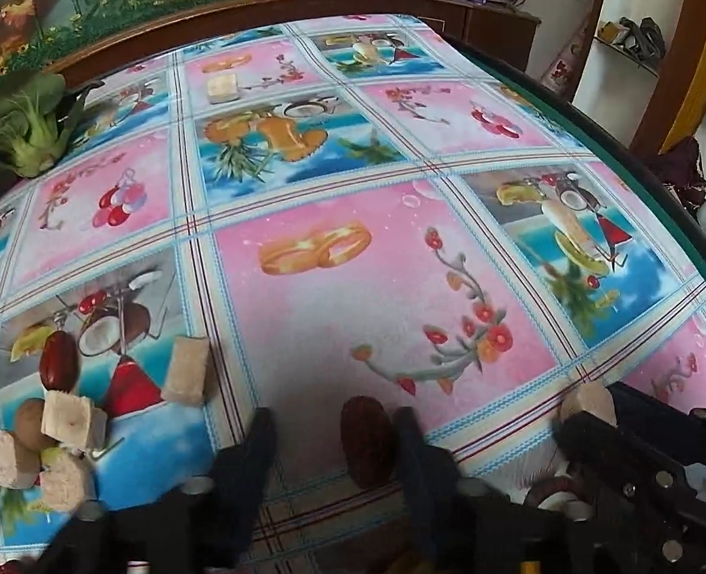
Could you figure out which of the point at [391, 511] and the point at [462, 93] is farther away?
The point at [462, 93].
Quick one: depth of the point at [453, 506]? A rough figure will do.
About 7 centimeters.
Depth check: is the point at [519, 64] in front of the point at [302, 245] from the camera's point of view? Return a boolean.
False
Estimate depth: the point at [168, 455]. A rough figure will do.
About 11 centimeters.
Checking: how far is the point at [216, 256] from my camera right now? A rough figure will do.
About 16 centimeters.
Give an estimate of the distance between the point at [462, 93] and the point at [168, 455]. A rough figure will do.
About 36 centimeters.
